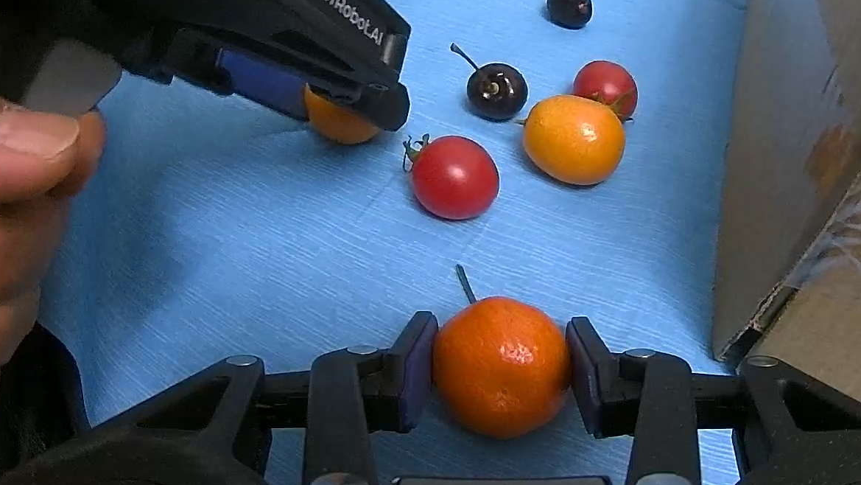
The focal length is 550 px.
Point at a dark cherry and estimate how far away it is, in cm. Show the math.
Position in the image: (498, 91)
Edges: (474, 109), (492, 62)
Apparent size = √((492 - 474)² + (109 - 62)²) = 50 px
Actual size ≈ 2.3 cm
Distance from the camera = focal length × actual size / apparent size = 550 × 2.3 / 50 = 25.3 cm
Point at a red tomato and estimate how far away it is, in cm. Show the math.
Position in the image: (455, 178)
Edges: (409, 178), (498, 178)
Apparent size = 498 - 409 = 89 px
Actual size ≈ 3.3 cm
Distance from the camera = focal length × actual size / apparent size = 550 × 3.3 / 89 = 20.4 cm
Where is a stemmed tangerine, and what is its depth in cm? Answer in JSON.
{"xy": [501, 368], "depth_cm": 11.9}
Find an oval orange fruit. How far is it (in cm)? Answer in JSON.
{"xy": [573, 139], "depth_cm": 21.4}
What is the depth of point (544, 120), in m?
0.218
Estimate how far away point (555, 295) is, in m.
0.193
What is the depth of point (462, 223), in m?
0.212
